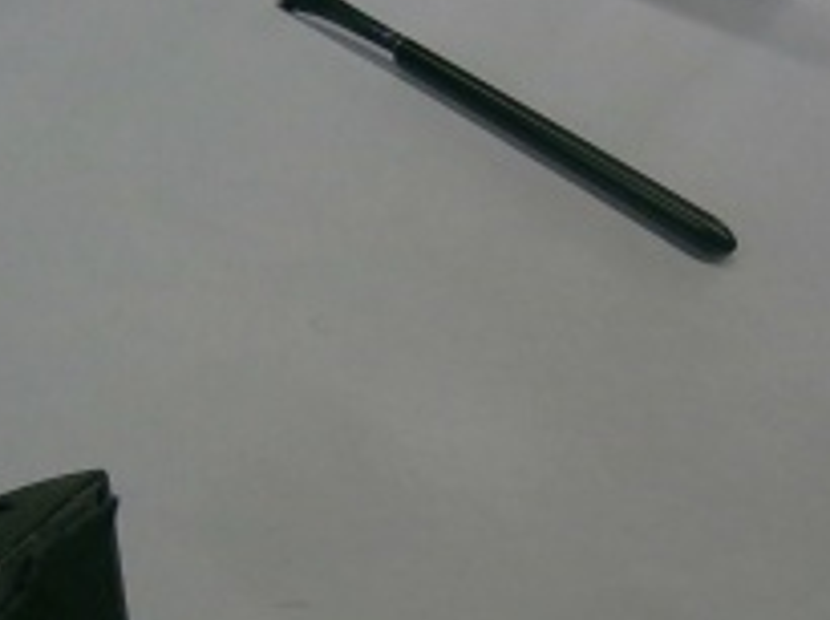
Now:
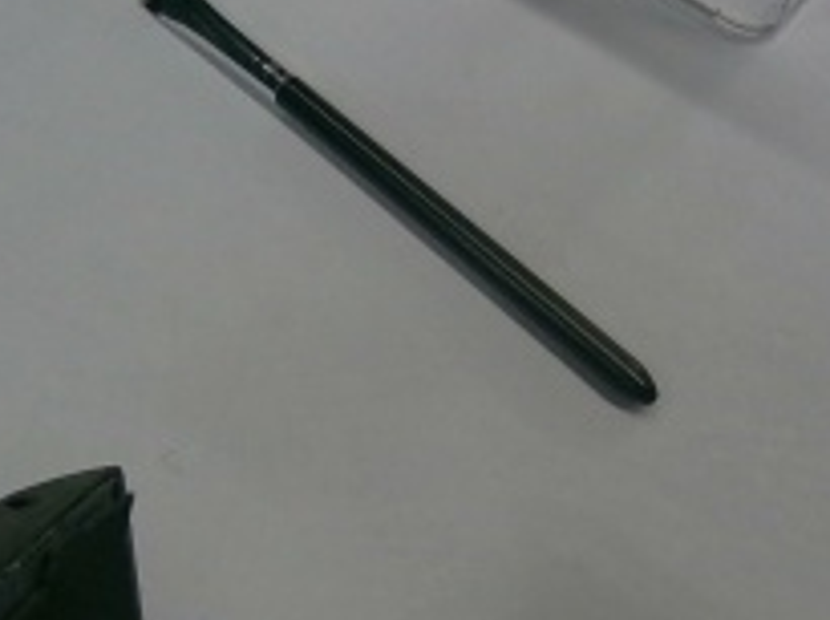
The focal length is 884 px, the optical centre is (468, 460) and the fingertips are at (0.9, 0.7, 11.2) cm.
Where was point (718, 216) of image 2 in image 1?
[773, 117]
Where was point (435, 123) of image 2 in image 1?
[527, 67]
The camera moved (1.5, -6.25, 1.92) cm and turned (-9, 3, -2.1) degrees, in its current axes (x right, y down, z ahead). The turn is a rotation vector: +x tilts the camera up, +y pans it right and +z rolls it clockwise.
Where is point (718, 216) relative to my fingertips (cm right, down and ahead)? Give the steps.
Match in image 1: (773, 117)
Lens distortion: small
With the camera's turn undone = (773, 117) rotated by (9, -3, 2.1) degrees = (759, -35)
Disparity in y = -35 - 216 = -251 px
Pixels from centre = -35 - 460 = -495 px
Depth = (focal length * move down - pixels from centre * move ahead) / disparity = (884 * (-6.25) - (-495) * 1.92) / (-251) = (-5525 - (-950.4)) / (-251) = -4574.6 / (-251) = 18.2 cm
Right of the camera = (x - centre x) * depth / focal length = (718 - 468) * 18.2 / 884 = 5.1 cm
Down from the camera = (y - centre y) * depth / focal length = (216 - 460) * 18.2 / 884 = -5.0 cm
Offset = (right, down, depth) - fingertips = (5.1, -5.0, 18.2) - (0.9, 0.7, 11.2) = (4.2, -5.7, 7.0) cm
Is that point where the fingertips would close? no
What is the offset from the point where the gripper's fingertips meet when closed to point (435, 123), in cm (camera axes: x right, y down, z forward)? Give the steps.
Match in image 1: (527, 67)
Lens distortion: small
With the camera's turn undone = (527, 67) rotated by (9, -3, 2.1) degrees = (502, -110)
Disparity in y = -110 - 123 = -233 px
Pixels from centre = -110 - 460 = -570 px
Depth = (focal length * move down - pixels from centre * move ahead) / disparity = (884 * (-6.25) - (-570) * 1.92) / (-233) = (-5525 - (-1094.4)) / (-233) = -4430.6 / (-233) = 19.0 cm
Right of the camera = (x - centre x) * depth / focal length = (435 - 468) * 19.0 / 884 = -0.7 cm
Down from the camera = (y - centre y) * depth / focal length = (123 - 460) * 19.0 / 884 = -7.2 cm
Offset = (right, down, depth) - fingertips = (-0.7, -7.2, 19.0) - (0.9, 0.7, 11.2) = (-1.6, -7.9, 7.8) cm
Is that point where the fingertips would close? no
